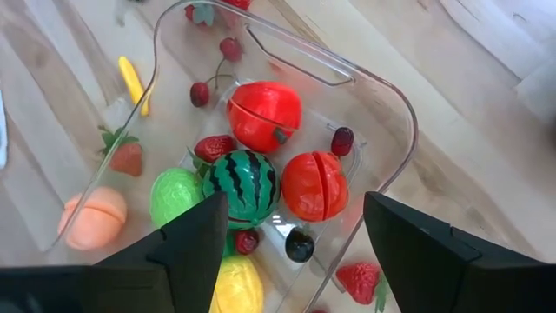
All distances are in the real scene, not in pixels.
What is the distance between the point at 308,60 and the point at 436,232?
0.741 ft

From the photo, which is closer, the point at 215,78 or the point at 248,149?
the point at 248,149

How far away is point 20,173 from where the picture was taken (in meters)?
0.303

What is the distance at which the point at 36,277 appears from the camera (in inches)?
1.33

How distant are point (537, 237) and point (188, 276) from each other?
280 mm

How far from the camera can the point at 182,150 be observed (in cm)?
27.7

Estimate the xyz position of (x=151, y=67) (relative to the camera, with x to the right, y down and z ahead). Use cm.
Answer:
(-13.0, -9.2, 29.2)

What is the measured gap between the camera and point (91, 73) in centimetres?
30.3

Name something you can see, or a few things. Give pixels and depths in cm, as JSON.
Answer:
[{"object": "striped dark green watermelon", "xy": [245, 184], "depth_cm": 20.2}, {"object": "peach-coloured fruit", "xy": [92, 216], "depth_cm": 24.3}, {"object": "yellow fruit", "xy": [236, 285], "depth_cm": 21.1}, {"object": "lime green fruit", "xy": [175, 196], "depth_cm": 22.1}, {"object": "loose strawberry", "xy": [128, 158], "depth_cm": 26.2}, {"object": "tupperware", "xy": [395, 103], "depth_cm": 25.2}]

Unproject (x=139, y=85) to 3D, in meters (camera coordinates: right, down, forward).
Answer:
(-0.141, -0.072, 0.288)

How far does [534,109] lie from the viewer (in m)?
0.234

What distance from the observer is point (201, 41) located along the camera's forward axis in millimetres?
287

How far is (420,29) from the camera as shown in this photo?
0.255 m

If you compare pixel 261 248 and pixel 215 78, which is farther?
pixel 215 78

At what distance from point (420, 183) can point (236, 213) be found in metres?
0.159

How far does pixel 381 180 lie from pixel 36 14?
0.419 metres

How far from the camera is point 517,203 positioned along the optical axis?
0.749 feet
